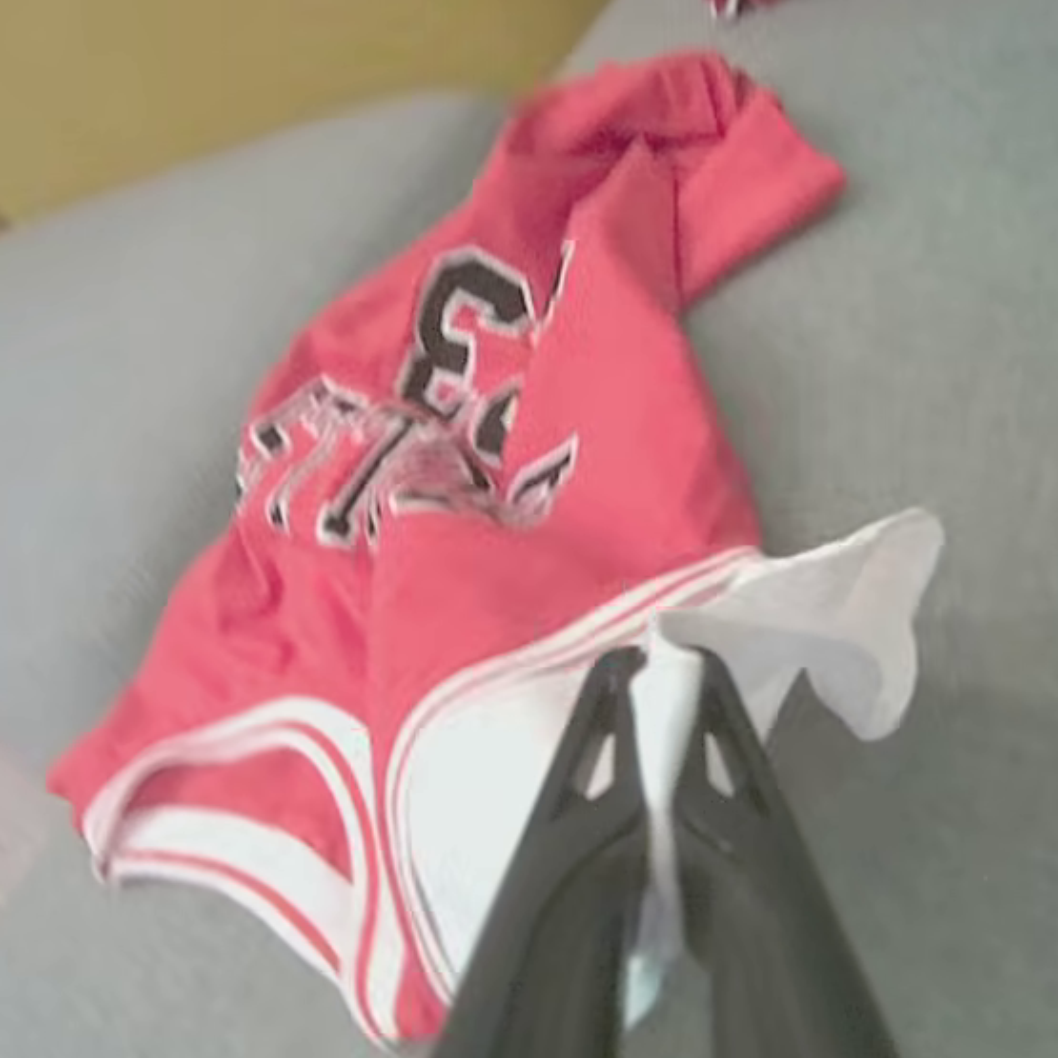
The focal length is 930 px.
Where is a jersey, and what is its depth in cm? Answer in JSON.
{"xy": [389, 624], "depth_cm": 22.7}
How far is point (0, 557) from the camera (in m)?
0.587
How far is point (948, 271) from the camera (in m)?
0.284
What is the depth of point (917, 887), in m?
0.194
